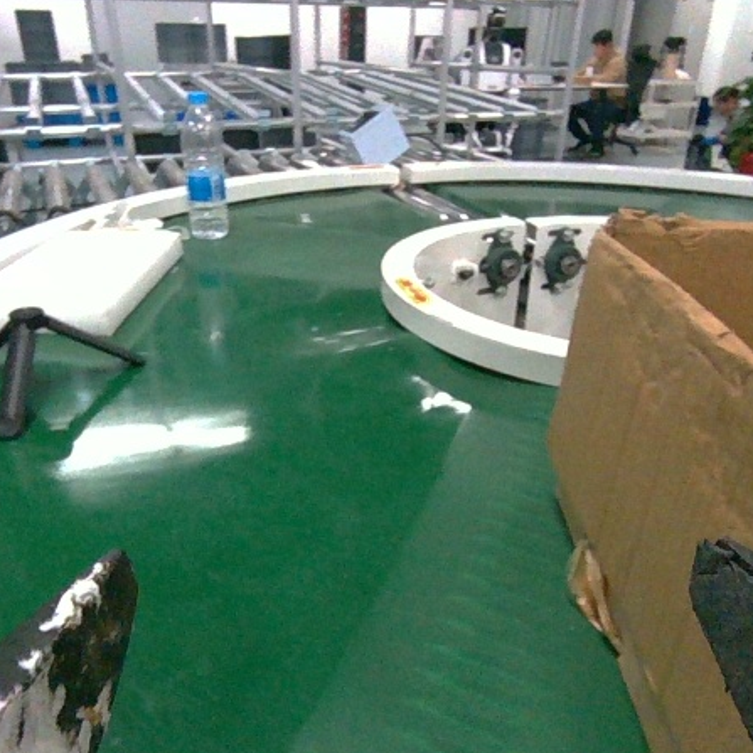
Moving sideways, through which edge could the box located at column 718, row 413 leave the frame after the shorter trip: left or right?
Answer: Right.
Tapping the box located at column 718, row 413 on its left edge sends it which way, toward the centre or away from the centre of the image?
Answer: Away from the centre.
